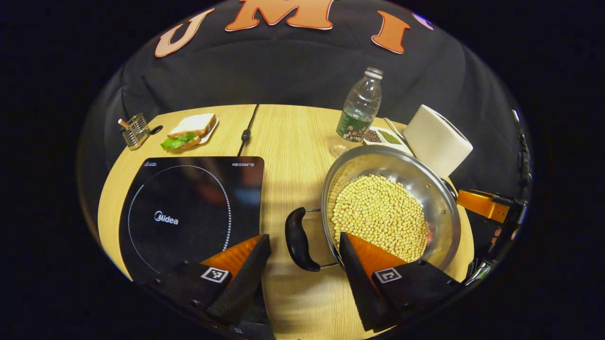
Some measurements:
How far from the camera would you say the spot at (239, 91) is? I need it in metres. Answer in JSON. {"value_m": 0.422}
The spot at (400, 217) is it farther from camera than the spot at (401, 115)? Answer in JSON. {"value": false}
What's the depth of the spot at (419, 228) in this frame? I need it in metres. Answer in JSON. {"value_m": 0.201}
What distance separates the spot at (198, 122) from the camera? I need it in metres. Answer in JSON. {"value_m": 0.291}
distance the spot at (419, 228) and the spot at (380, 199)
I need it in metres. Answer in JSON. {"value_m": 0.116}
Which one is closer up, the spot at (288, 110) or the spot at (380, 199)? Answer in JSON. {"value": "spot at (380, 199)"}
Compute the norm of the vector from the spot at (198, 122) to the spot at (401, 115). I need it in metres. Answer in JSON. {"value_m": 0.751}
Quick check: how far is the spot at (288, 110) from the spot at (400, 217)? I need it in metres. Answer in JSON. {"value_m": 0.469}
